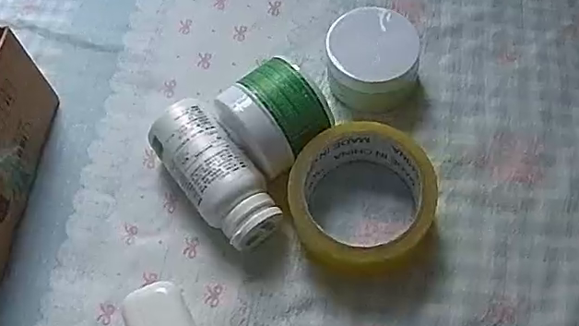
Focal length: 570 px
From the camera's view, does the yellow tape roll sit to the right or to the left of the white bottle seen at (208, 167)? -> right
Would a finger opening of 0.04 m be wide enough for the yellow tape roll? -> nope
